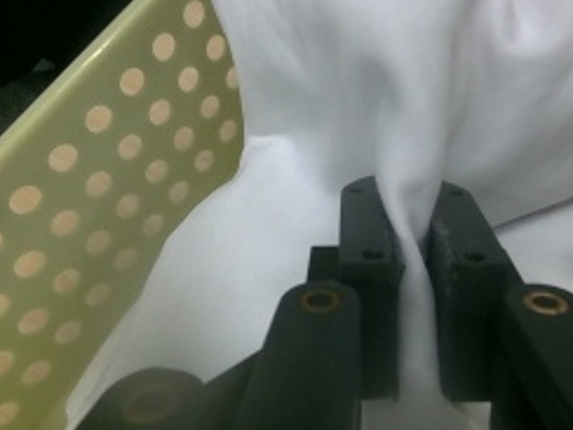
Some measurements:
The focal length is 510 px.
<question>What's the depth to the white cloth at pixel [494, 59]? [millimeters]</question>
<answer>The camera is 91 mm from the white cloth at pixel [494, 59].</answer>
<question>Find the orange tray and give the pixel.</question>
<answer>I can't answer that: there isn't an orange tray in the photo.</answer>
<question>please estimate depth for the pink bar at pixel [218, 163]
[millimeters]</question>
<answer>I can't tell, because I don't see any pink bar.</answer>
